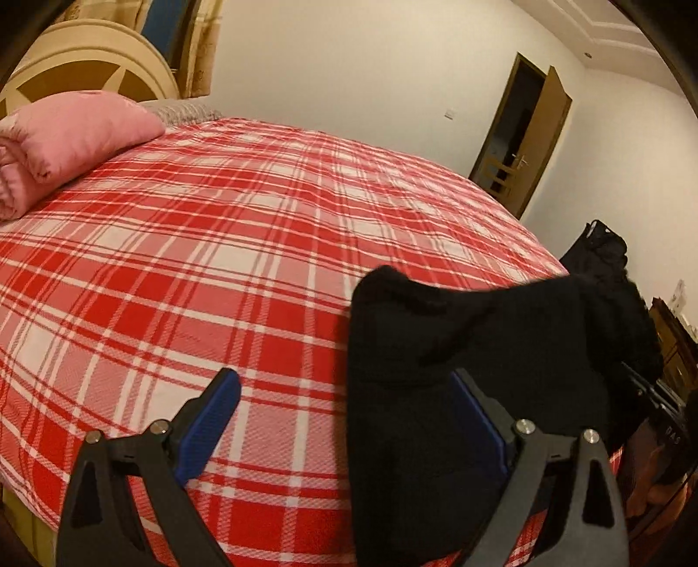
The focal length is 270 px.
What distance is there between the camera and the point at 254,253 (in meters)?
0.270

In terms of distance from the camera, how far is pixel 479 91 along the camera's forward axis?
163.0 cm

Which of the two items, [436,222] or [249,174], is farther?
[436,222]

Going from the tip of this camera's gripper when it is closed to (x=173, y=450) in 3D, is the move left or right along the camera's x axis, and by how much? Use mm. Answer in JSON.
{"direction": "left", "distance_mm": 50}

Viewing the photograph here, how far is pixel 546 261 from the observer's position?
64.4 cm

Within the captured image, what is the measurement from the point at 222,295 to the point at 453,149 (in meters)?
2.532

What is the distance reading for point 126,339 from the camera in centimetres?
15.1

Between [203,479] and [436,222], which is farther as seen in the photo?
[436,222]

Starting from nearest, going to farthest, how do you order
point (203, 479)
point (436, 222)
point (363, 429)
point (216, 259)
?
point (203, 479) → point (363, 429) → point (216, 259) → point (436, 222)

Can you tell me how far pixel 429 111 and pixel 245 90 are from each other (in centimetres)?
146.6

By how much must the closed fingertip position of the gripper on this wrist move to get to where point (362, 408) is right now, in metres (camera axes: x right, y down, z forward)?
(0.014, 0.040, 0.037)

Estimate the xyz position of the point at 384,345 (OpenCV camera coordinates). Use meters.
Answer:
(0.034, 0.038, 0.206)

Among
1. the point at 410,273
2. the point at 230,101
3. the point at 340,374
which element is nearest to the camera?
the point at 340,374

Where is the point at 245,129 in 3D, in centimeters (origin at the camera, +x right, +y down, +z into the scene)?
(-36.7, -64.4, 83.5)

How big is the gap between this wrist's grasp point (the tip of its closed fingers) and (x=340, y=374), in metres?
0.068

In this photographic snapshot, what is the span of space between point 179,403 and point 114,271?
15.7 cm

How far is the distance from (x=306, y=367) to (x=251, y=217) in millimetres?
227

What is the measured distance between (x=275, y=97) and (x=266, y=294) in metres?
1.848

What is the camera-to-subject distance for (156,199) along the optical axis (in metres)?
0.305

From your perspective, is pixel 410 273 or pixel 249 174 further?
pixel 249 174

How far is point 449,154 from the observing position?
2059mm

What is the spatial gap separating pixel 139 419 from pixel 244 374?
0.083m

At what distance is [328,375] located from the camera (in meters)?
0.190

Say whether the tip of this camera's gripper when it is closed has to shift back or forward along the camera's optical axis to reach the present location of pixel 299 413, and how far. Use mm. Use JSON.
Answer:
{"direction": "forward", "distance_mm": 31}

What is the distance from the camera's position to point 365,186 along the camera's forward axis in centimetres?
57.7

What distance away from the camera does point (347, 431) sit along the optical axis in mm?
155

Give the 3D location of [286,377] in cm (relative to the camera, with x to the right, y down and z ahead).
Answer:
(-3.8, 5.6, 17.8)
